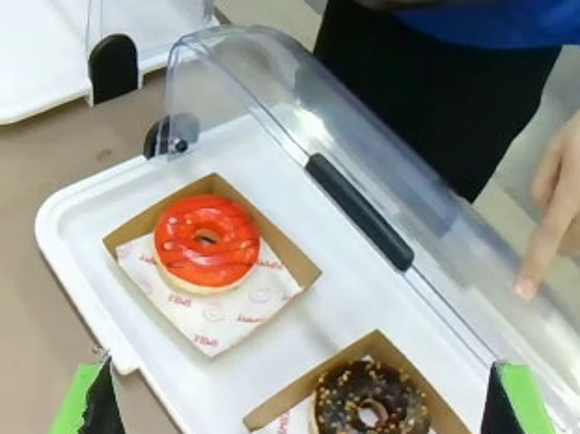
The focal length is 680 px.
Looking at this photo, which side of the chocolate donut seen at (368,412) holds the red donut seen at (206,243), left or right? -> Left
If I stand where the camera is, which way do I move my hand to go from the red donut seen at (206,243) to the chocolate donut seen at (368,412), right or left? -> Right
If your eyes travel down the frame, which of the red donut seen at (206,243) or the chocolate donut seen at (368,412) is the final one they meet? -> The chocolate donut
